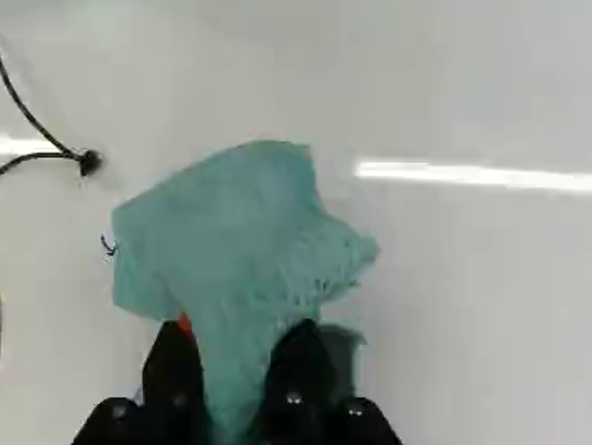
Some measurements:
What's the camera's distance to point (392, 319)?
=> That's 0.272 m.
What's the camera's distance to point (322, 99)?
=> That's 0.302 m.
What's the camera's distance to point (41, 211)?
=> That's 0.245 m.
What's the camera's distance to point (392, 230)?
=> That's 0.287 m.
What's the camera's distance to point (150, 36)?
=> That's 0.290 m.
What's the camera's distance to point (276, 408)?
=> That's 0.111 m.
